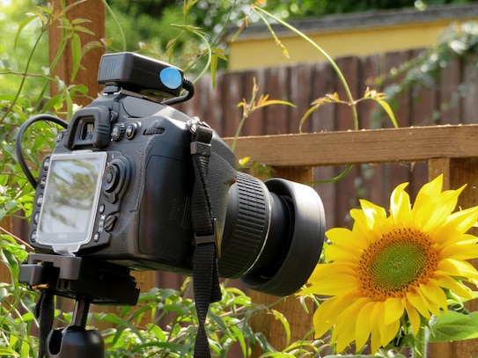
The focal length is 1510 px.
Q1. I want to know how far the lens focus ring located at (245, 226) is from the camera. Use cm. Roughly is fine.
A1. 100 centimeters

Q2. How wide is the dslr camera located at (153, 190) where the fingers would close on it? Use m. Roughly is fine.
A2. 0.12 meters

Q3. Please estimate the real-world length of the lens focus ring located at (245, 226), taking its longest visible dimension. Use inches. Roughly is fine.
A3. 3 inches

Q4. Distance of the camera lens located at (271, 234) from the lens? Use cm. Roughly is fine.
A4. 103 centimeters

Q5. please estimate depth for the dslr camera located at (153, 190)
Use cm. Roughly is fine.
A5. 90 centimeters

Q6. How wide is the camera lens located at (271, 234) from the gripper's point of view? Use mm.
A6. 78 millimeters

